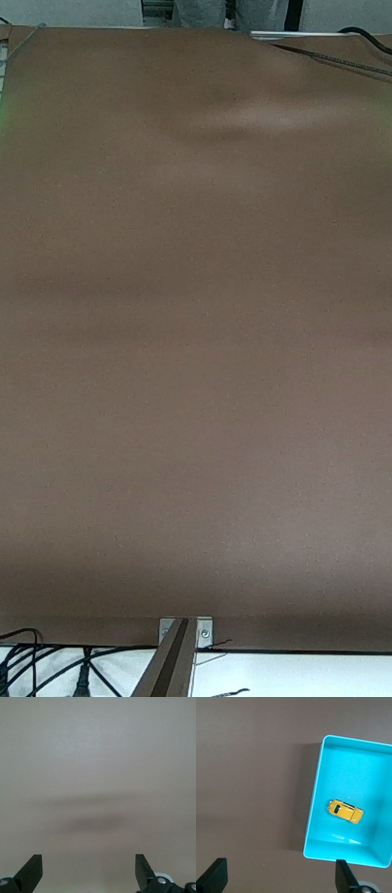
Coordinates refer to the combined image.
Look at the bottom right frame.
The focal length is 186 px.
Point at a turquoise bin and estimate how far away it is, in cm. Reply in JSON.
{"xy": [370, 744], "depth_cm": 44.8}
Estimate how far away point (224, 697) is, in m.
0.507
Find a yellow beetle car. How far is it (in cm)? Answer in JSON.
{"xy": [345, 811], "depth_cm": 53.9}
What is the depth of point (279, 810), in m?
0.570
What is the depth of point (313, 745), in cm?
53.2
